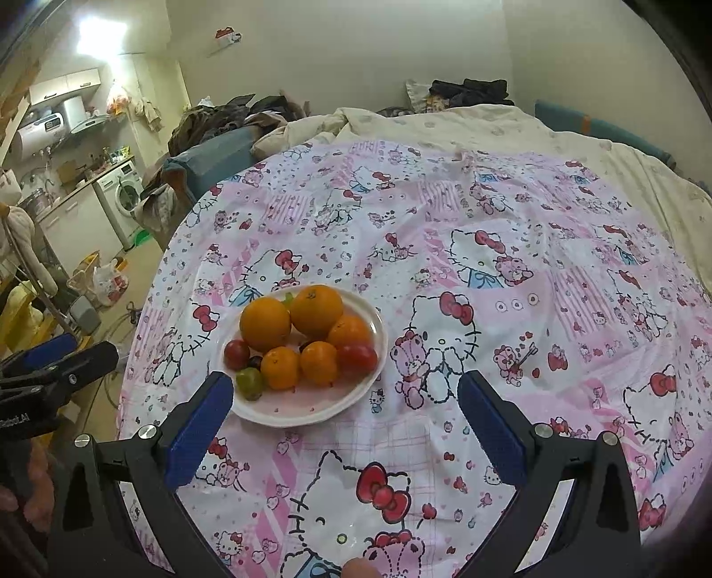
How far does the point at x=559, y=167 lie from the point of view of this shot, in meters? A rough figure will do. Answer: 0.54 meters.
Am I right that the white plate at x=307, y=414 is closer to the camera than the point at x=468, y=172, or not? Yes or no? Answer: Yes.
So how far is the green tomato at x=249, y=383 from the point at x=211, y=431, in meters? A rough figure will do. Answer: 0.18 meters.
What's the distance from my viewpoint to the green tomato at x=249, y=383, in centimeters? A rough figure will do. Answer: 25 centimeters.
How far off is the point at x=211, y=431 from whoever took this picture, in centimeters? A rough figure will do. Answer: 8 centimeters.
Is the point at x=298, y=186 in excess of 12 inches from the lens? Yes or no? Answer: Yes.
